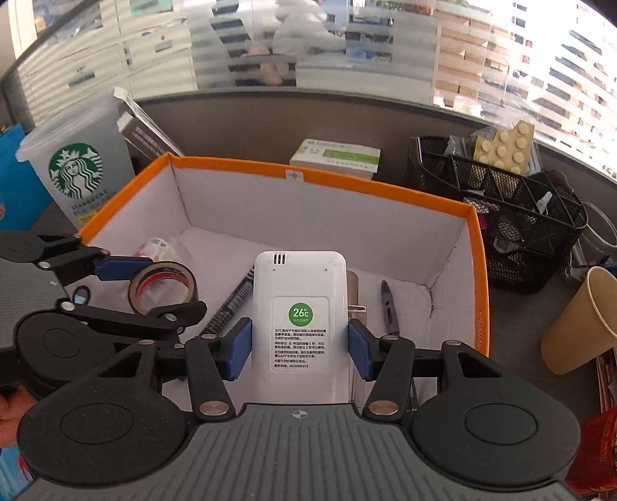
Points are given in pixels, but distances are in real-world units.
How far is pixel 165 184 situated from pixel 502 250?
34.7 cm

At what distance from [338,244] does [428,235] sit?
0.083 m

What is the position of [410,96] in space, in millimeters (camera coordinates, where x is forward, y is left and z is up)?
(259, -121, 172)

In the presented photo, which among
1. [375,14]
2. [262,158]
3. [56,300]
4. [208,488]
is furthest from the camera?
[262,158]

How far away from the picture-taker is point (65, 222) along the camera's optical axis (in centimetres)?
37.4

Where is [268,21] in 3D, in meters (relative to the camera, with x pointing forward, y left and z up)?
(0.239, 0.032, 0.258)

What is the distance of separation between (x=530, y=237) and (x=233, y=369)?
269 mm

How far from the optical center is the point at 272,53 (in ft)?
0.878

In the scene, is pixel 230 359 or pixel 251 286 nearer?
pixel 230 359

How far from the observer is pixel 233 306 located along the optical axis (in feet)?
0.812

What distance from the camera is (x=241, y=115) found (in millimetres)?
330

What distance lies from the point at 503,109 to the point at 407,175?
0.144 meters

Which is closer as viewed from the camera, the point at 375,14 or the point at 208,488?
the point at 208,488

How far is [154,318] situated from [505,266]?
12.36 inches

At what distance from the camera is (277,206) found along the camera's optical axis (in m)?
0.253

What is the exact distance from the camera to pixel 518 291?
24.8cm

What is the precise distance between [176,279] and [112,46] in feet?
1.327

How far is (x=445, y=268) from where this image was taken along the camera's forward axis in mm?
227

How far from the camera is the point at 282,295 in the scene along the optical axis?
13.8 centimetres

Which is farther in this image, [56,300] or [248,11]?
[248,11]

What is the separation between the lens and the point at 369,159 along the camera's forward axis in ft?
0.963

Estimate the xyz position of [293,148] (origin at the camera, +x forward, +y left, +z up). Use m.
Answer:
(0.345, 0.005, 0.135)

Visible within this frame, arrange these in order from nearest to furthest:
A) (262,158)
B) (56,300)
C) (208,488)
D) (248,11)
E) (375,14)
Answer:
(208,488)
(56,300)
(375,14)
(248,11)
(262,158)
